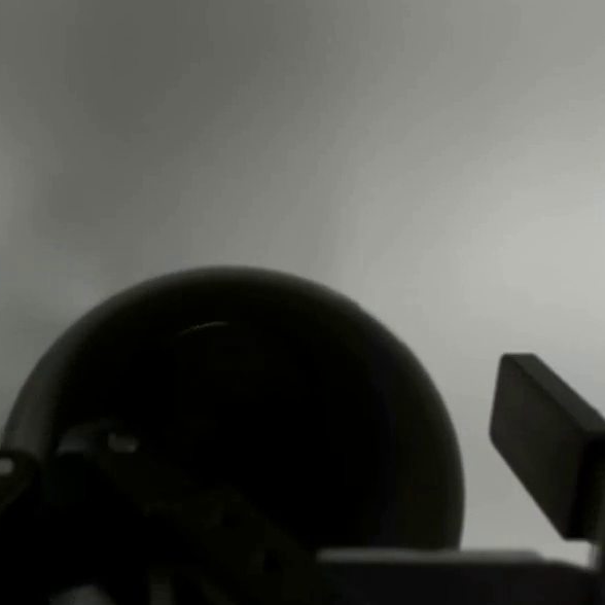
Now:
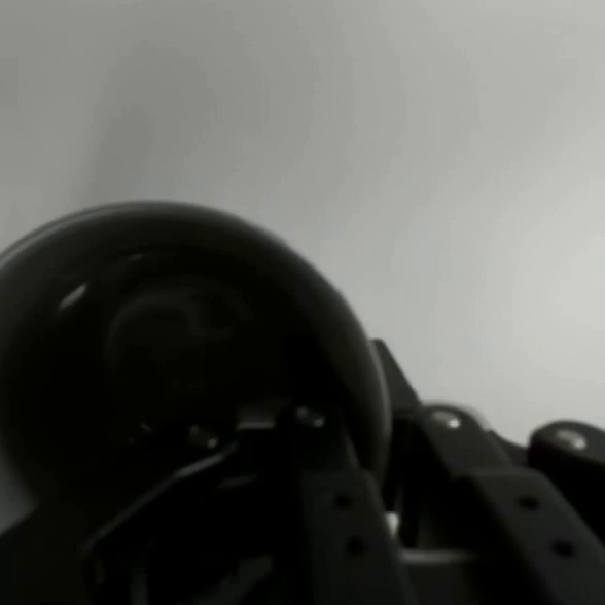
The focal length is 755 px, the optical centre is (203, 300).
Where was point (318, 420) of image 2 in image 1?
on the gripper
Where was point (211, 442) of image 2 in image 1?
on the gripper
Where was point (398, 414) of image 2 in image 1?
on the gripper
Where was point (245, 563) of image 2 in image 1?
on the gripper
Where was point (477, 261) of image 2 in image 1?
out of view
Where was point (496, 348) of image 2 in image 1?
out of view
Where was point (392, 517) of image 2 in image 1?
on the gripper
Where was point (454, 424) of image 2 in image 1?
on the gripper
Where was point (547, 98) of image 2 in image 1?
out of view
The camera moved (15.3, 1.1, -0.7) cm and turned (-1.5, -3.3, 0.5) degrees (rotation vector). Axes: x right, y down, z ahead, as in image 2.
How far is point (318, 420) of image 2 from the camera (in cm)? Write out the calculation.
Same point in image 1: it moves with the camera, so can't triangulate
Depth by eye ≈ 12.8 cm
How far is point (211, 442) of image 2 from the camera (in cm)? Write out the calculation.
Same point in image 1: it moves with the camera, so can't triangulate
Depth by eye ≈ 12.0 cm
